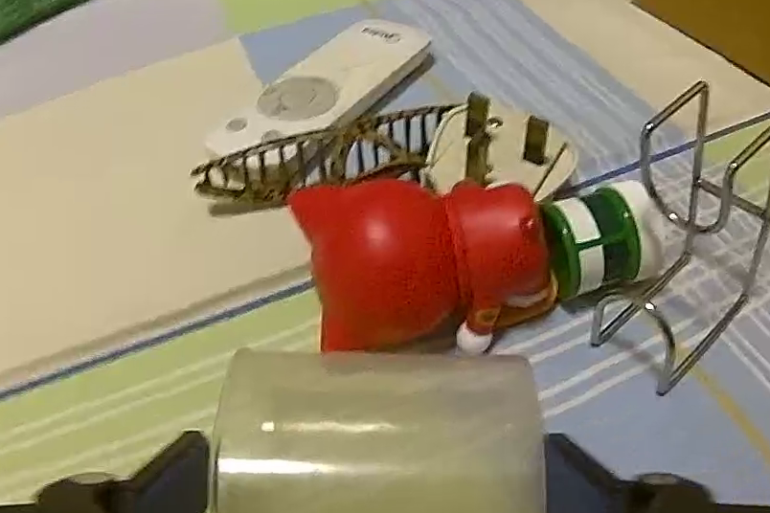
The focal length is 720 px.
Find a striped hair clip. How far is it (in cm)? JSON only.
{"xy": [301, 161], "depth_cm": 24.5}
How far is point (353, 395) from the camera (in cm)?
14.7
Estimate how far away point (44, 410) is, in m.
0.20
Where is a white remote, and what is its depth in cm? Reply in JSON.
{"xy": [320, 94], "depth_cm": 27.4}
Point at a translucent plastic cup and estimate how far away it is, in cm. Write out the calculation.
Pixel: (377, 457)
Opposite edges: (212, 450), (542, 457)
Apparent size = √((542 − 212)² + (457 − 450)²) = 330 px
Actual size ≈ 6.7 cm
Depth = focal length × actual size ÷ apparent size = 720 × 6.7 ÷ 330 = 14.6 cm
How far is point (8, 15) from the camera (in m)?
0.36
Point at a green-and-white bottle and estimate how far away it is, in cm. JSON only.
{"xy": [602, 237], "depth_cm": 19.7}
